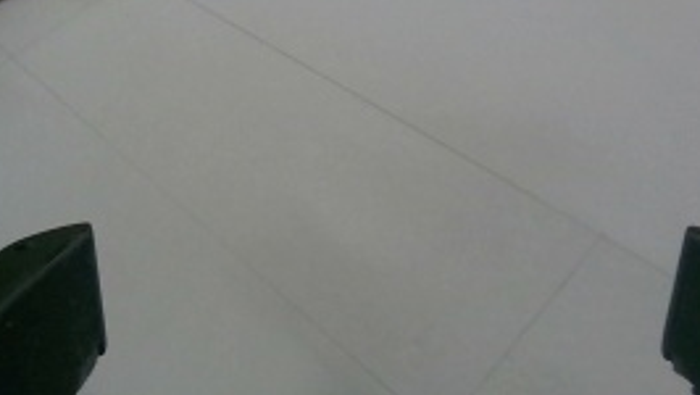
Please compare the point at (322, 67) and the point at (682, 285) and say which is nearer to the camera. point at (682, 285)
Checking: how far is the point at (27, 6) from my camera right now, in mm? 342
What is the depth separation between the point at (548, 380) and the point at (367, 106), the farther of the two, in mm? 77
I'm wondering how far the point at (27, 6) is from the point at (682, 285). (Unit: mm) 378
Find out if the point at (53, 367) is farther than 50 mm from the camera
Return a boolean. true
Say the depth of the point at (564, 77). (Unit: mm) 255
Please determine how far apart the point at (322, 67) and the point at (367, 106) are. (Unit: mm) 35
